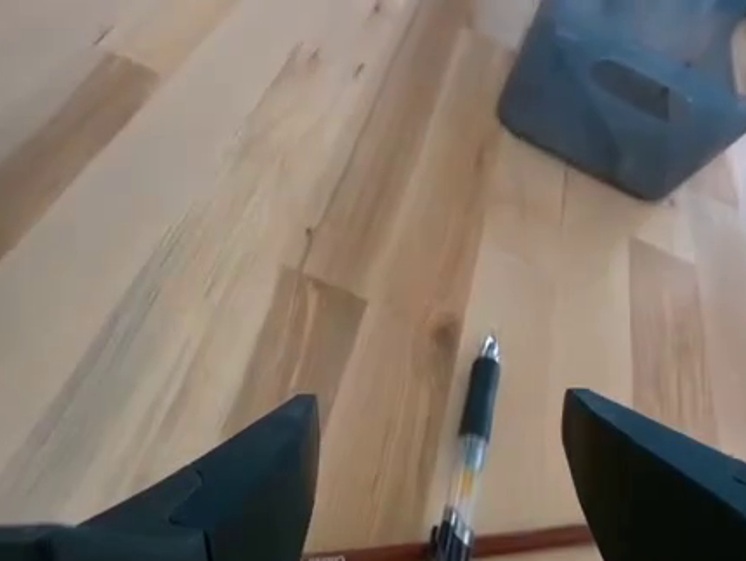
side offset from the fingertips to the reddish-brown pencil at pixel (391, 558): Left: 0.009m
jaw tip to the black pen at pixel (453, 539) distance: 0.102m
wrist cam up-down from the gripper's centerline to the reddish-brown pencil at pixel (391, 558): Down: 0.084m
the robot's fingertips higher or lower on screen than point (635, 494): Higher
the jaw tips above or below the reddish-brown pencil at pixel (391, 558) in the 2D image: Above
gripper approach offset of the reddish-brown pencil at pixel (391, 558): 0.053m
